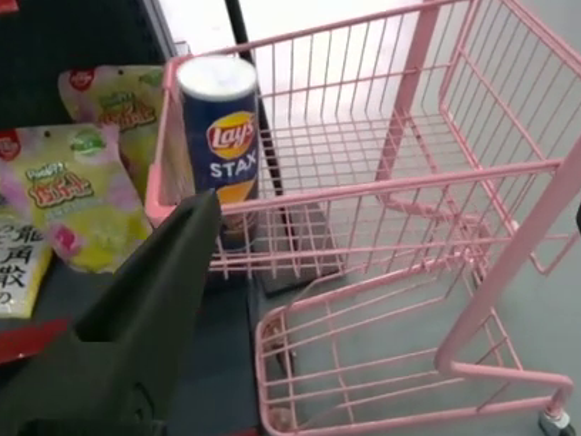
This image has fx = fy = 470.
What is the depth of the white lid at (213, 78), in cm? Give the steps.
True span ≈ 6.6 cm
Edge pixels: (177, 78), (257, 78)
Span in the image = 257 − 177 = 80 px
Depth = focal length × true span / span in the image = 470 × 6.6 / 80 = 38.8 cm
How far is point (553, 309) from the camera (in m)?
1.228
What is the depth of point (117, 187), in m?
0.573
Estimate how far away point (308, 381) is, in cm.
105.9
